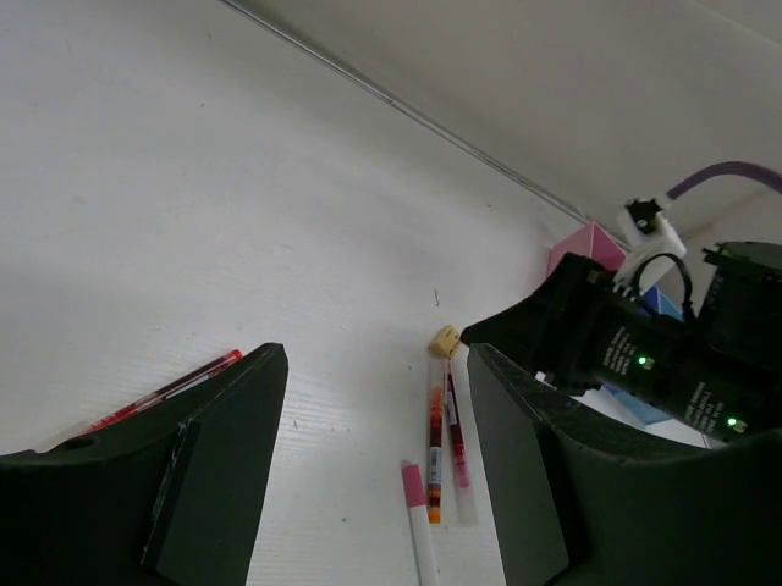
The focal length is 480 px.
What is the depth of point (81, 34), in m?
0.368
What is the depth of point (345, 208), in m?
0.462
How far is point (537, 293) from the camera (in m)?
0.346
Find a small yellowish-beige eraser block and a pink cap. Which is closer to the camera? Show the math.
Small yellowish-beige eraser block: pixel (444, 344), depth ≈ 44.4 cm
Pink cap: pixel (411, 473), depth ≈ 36.6 cm
Compare the depths: 36.6 < 44.4
Closer: pink cap
